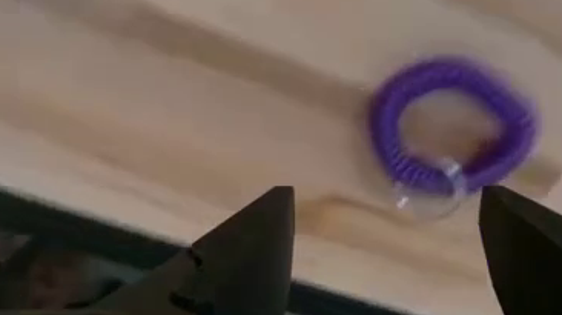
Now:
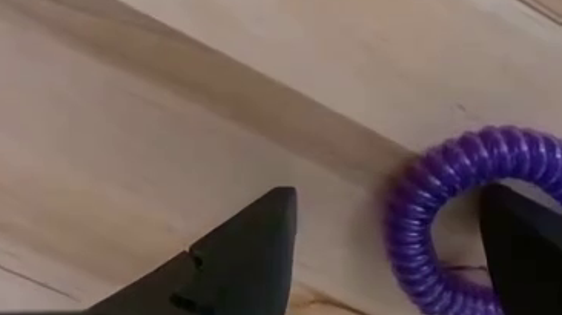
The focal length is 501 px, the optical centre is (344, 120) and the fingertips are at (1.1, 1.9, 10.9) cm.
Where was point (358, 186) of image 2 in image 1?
[344, 113]
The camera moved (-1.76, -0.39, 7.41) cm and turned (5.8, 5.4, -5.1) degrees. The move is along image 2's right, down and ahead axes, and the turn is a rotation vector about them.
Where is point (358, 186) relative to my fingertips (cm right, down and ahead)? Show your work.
Same point in image 1: (344, 113)
Lens distortion: small
With the camera's turn undone = (344, 113) rotated by (-5.8, -5.4, 5.1) degrees = (295, 162)
Parallax in x = 295 - 358 = -63 px
Pixels from centre = 295 - 344 = -49 px
Depth = (focal length * move right - pixels from centre * move ahead) / parallax = (501 * (-1.76) - (-49) * 7.41) / (-63) = (-881.76 - (-363.09)) / (-63) = -518.67 / (-63) = 8.2 cm
Right of the camera = (x - centre x) * depth / focal length = (358 - 344) * 8.2 / 501 = 0.2 cm
Down from the camera = (y - centre y) * depth / focal length = (186 - 120) * 8.2 / 501 = 1.1 cm
Offset = (right, down, depth) - fingertips = (0.2, 1.1, 8.2) - (1.1, 1.9, 10.9) = (-0.9, -0.8, -2.7) cm
Between the fingers? maybe
